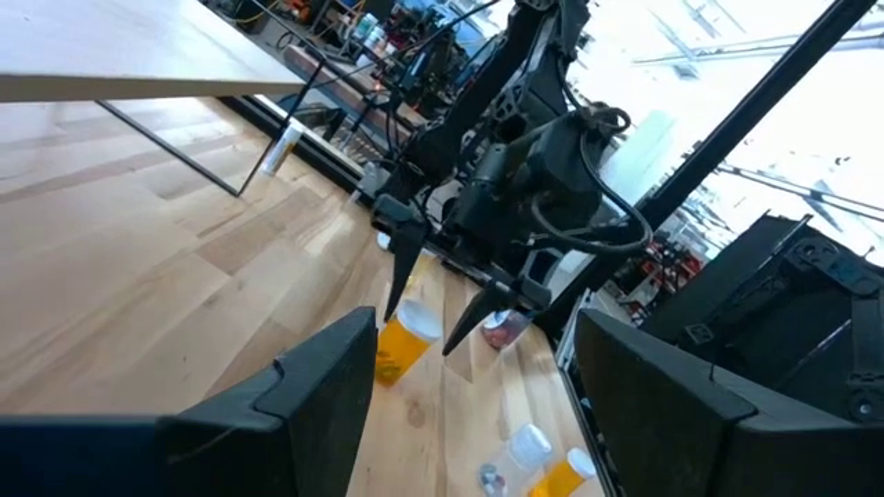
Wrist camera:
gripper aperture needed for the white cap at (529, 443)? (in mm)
33 millimeters
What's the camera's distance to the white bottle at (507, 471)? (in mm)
374 millimeters
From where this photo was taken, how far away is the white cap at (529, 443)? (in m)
0.363 meters
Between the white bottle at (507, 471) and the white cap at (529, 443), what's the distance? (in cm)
3.4 centimeters
